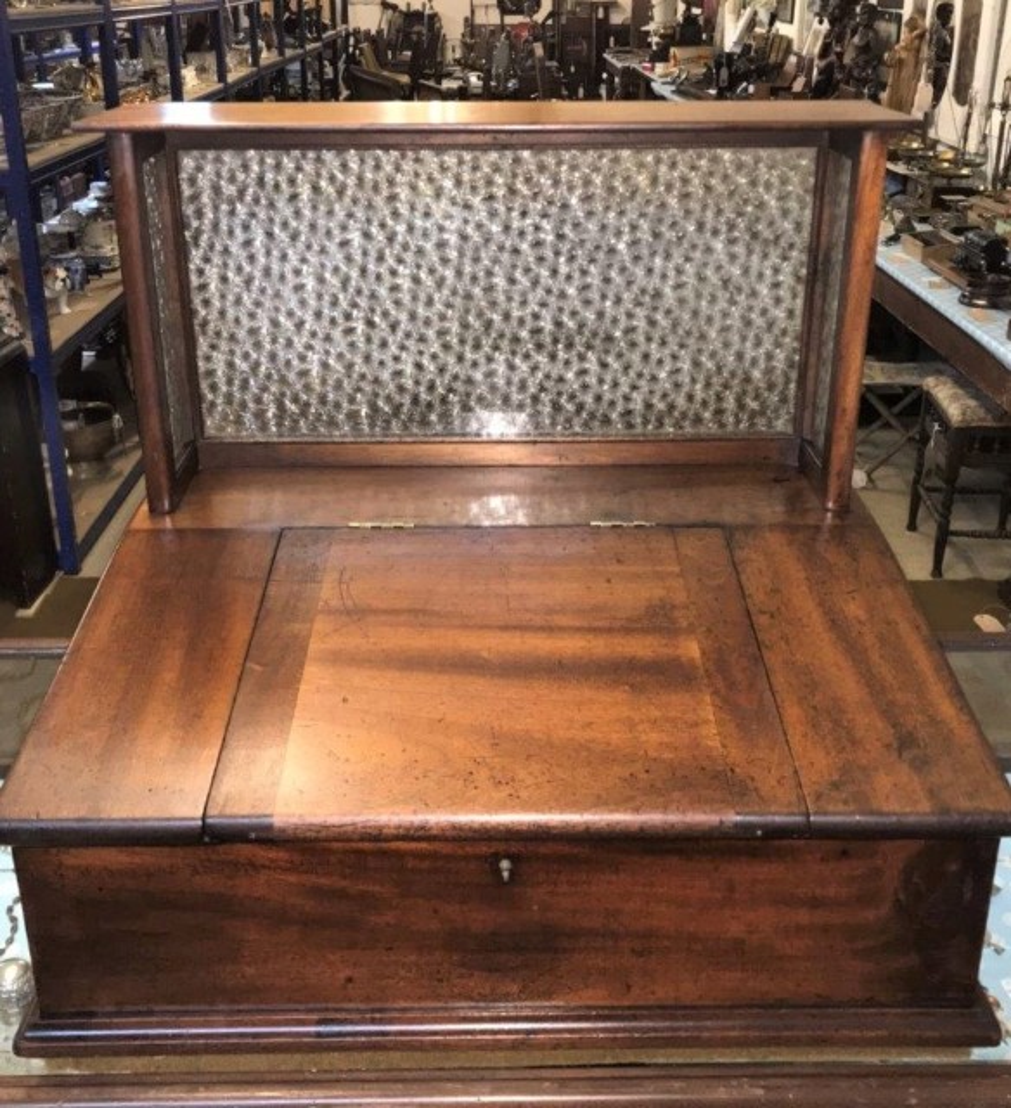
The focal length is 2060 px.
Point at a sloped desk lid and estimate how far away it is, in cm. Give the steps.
Position in the image: (504, 689)
Edges: (239, 695), (764, 684)
Apparent size = √((764 - 239)² + (695 - 684)²) = 525 px
Physical size ≈ 37.2 cm
Distance from the camera = focal length · physical size / apparent size = 2060 · 37.2 / 525 = 146.0 cm
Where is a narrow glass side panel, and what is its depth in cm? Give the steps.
Position in the image: (167, 310)
Edges: (149, 158), (177, 466)
Apparent size = √((177 - 149)² + (466 - 158)²) = 309 px
Physical size ≈ 25.9 cm
Distance from the camera = focal length · physical size / apparent size = 2060 · 25.9 / 309 = 172.7 cm
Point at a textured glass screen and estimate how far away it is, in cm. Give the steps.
Position in the image: (497, 289)
Edges: (191, 295), (804, 289)
Apparent size = √((804 - 191)² + (295 - 289)²) = 613 px
Physical size ≈ 51.9 cm
Distance from the camera = focal length · physical size / apparent size = 2060 · 51.9 / 613 = 174.4 cm
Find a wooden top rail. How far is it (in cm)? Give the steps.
Position in the image: (499, 122)
Edges: (77, 128), (907, 122)
Apparent size = √((907 - 77)² + (128 - 122)²) = 830 px
Physical size ≈ 67.0 cm
Distance from the camera = focal length · physical size / apparent size = 2060 · 67.0 / 830 = 166.3 cm
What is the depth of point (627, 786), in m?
1.372
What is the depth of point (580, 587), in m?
1.587
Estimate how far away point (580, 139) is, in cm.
167.7
